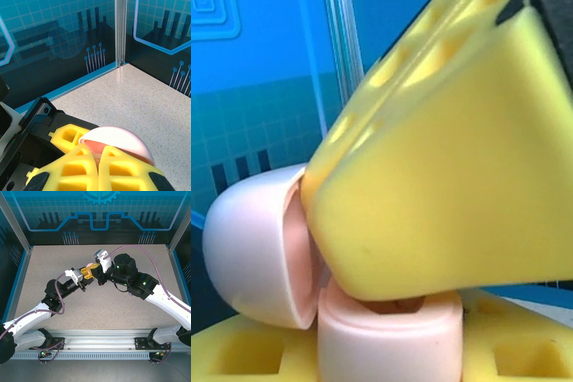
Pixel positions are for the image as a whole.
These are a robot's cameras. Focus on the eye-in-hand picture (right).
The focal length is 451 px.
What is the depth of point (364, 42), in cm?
86.3
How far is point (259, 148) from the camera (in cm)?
73.0
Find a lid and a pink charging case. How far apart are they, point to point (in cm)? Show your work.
Lid: pixel (251, 247), depth ≈ 5.6 cm
Pink charging case: pixel (386, 362), depth ≈ 5.2 cm
Gap across the image ≈ 2.1 cm
Depth gap = 5.6 - 5.2 = 0.4 cm
Total distance = √(gap across the image² + depth gap²) = √(2.1² + 0.4²) = 2.1 cm
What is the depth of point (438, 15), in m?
0.085
